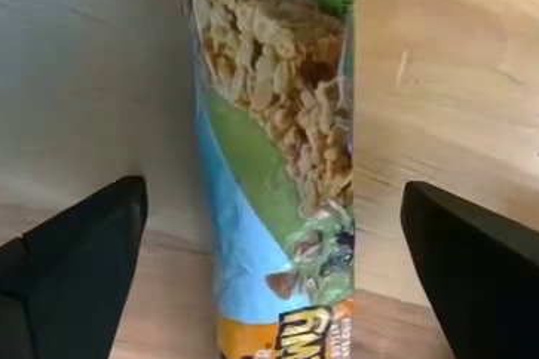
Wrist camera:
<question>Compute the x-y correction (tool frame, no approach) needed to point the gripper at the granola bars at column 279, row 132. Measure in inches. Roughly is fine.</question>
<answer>0 to the left; 1 up</answer>
